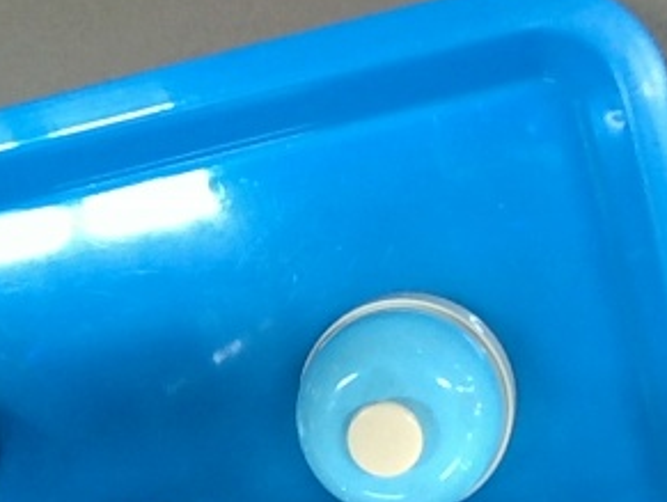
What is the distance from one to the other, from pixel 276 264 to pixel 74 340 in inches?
2.75

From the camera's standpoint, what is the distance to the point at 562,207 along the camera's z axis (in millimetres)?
259

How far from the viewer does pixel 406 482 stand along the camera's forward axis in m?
0.236

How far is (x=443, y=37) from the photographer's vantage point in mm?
233

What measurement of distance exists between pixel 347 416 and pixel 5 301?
0.127 meters

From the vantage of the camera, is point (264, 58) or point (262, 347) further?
point (262, 347)

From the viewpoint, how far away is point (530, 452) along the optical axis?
10.52 inches

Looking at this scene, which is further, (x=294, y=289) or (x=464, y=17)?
(x=294, y=289)

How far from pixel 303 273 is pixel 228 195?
34mm

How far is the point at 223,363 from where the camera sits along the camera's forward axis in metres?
0.289

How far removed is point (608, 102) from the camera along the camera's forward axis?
0.762 ft

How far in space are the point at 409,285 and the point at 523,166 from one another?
0.050 meters

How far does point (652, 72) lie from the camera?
223mm

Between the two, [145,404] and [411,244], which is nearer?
[411,244]

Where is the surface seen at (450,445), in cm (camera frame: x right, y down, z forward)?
(3.1, 5.1, 23.6)

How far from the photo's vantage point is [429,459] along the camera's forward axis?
0.773ft

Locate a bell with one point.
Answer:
(404,404)

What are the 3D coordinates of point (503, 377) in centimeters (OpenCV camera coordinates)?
(4.8, 3.6, 25.2)
